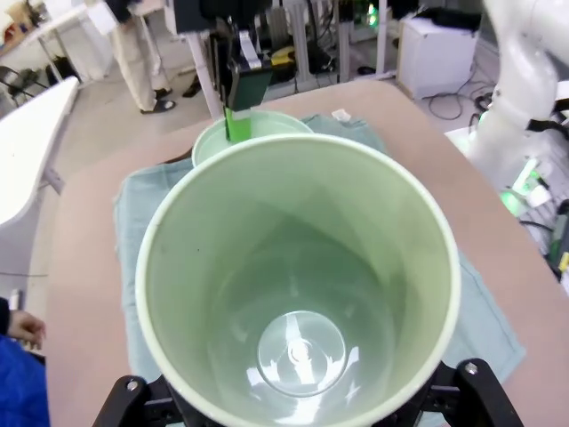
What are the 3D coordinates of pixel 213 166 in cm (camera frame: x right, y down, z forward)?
(-2.4, -1.8, 10.7)

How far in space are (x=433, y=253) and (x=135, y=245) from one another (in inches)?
12.80

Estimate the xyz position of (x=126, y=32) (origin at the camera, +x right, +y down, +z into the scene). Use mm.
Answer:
(-1026, -1220, 1691)

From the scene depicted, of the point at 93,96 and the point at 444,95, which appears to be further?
the point at 93,96

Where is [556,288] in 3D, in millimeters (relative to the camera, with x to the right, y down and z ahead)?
(314, 80, 266)

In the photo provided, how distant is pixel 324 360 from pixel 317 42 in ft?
7.21

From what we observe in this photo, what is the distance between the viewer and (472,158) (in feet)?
1.84

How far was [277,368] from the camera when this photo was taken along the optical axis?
6.34 inches

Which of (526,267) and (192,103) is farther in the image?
(192,103)

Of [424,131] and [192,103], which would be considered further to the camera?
[192,103]

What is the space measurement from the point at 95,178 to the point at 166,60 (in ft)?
9.60

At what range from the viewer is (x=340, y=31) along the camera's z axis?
165.5 centimetres

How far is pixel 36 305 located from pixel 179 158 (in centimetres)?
169.6

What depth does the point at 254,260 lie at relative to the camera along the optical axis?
14.8 centimetres

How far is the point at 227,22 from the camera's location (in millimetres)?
223

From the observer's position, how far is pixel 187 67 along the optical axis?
261.2 centimetres

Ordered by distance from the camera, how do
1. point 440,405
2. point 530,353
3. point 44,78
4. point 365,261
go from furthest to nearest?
point 44,78 → point 530,353 → point 365,261 → point 440,405

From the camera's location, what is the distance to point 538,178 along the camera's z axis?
472 mm

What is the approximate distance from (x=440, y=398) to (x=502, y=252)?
299 millimetres

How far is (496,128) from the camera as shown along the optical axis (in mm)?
465

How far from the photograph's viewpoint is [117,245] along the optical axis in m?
0.37

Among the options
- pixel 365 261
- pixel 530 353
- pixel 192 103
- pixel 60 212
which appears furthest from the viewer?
pixel 192 103

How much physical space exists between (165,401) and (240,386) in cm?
6.1
